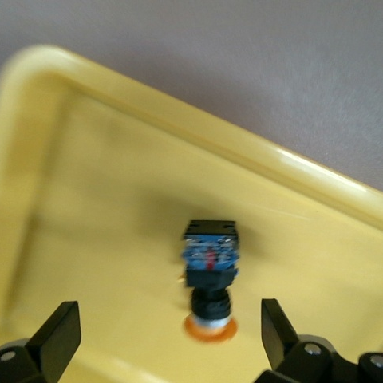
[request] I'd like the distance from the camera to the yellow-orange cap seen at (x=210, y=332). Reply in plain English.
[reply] It's 20.9 centimeters away.
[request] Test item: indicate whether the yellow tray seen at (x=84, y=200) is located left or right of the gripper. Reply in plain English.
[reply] Left, I think.
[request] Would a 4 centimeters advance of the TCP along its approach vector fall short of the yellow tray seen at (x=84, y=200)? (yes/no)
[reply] Yes.
